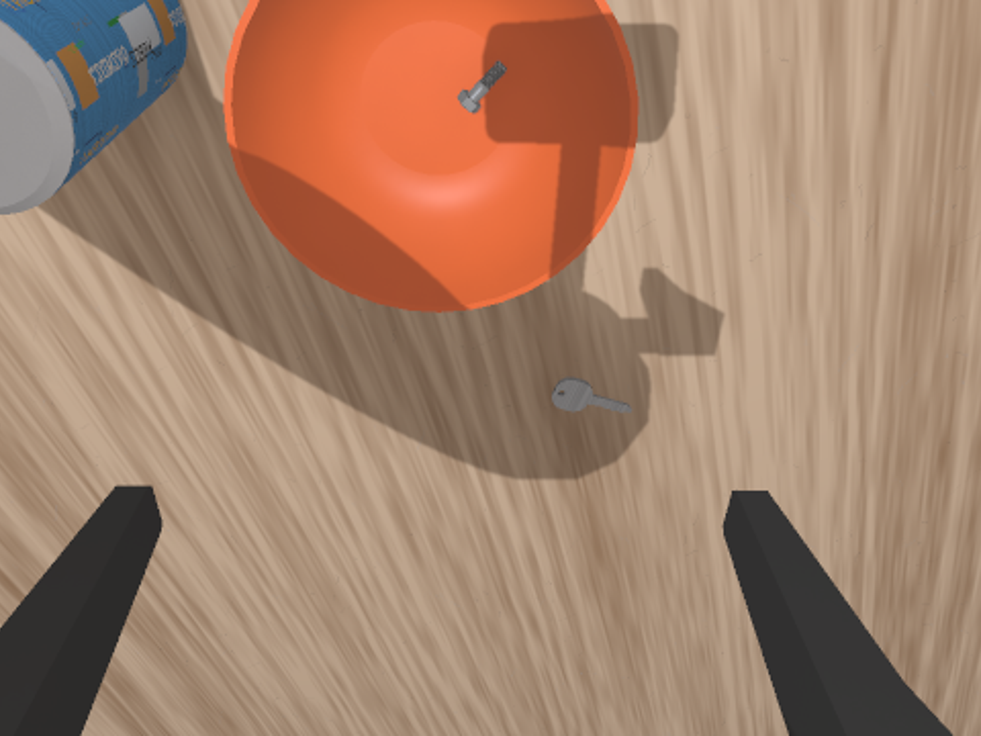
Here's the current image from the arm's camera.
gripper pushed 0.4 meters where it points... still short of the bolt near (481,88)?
No

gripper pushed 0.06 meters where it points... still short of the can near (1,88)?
Yes

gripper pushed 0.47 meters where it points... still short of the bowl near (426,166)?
No

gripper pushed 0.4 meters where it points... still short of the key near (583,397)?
No

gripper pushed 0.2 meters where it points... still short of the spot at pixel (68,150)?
No

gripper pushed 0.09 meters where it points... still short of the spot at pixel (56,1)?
Yes

